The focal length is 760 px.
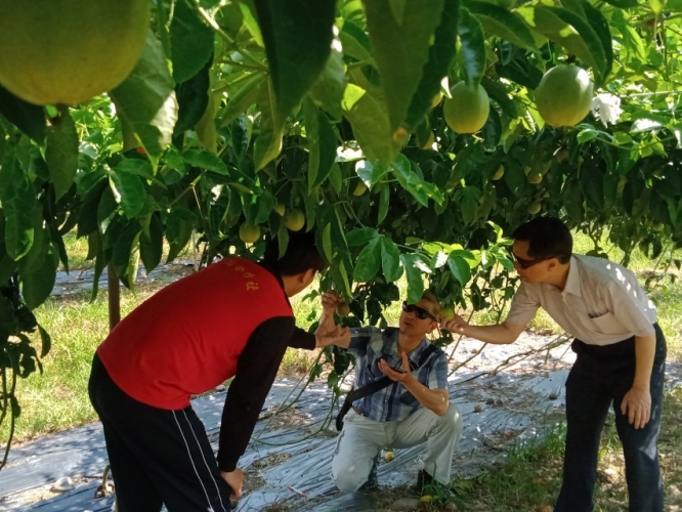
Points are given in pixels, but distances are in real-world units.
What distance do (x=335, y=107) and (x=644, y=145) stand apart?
1990 mm

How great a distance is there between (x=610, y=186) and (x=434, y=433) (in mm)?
1786

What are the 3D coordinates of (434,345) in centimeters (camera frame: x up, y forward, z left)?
(-48, 407, -49)

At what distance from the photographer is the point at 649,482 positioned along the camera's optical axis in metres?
3.34

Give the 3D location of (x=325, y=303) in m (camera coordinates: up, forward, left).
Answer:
(-0.22, 3.55, 0.08)

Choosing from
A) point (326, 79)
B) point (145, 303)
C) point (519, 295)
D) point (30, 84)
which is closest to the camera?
point (30, 84)

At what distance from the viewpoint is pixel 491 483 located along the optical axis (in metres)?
4.23

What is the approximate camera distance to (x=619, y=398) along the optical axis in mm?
3452

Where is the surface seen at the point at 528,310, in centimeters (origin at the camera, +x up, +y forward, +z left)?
(-26, 361, -87)

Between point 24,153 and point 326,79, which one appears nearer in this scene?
point 326,79

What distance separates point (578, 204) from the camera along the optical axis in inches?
125

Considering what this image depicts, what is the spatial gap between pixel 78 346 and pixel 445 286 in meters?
4.42

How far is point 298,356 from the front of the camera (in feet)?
22.4

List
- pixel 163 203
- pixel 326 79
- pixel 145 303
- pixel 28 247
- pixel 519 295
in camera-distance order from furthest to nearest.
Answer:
pixel 519 295
pixel 145 303
pixel 163 203
pixel 28 247
pixel 326 79

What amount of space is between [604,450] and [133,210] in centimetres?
398

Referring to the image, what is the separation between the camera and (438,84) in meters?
0.42

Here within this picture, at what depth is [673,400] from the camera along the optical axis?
6.00 metres

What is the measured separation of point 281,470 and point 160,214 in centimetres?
277

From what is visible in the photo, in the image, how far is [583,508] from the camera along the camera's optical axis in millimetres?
3592

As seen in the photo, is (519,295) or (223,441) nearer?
(223,441)

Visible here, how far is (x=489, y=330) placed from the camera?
12.0ft

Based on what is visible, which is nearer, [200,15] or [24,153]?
[200,15]

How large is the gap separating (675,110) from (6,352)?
240cm
